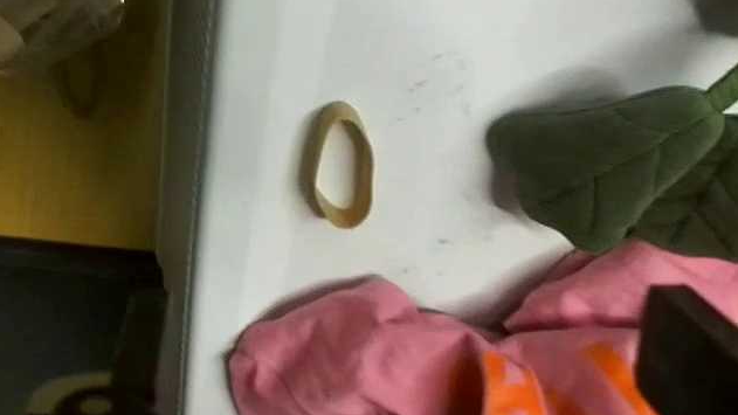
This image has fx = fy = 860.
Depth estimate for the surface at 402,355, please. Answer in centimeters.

32.5 centimeters

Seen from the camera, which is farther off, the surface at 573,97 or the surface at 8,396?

the surface at 8,396

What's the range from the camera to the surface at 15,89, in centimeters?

46.2 centimeters

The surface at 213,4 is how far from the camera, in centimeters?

29.8 centimeters

